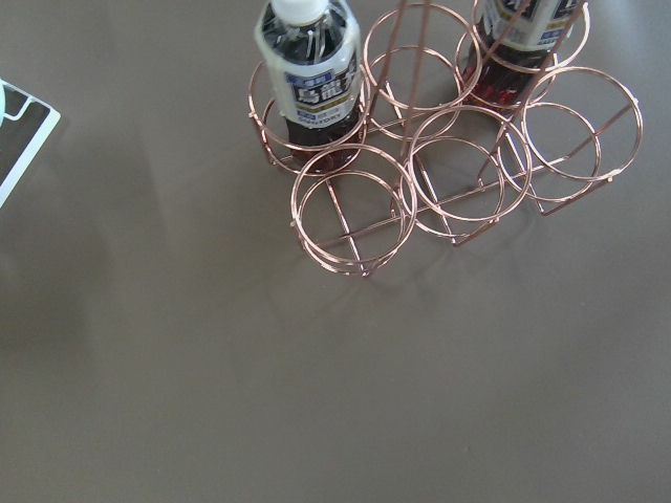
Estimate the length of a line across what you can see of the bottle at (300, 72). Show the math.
Physical size ~ 5.8 cm
Opposite edges: (269, 73), (359, 71)
Size in pixels = sqrt((359 - 269)**2 + (73 - 71)**2) = 90 px
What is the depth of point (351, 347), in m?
0.433
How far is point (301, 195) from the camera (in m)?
0.453
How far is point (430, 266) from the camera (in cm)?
44.5
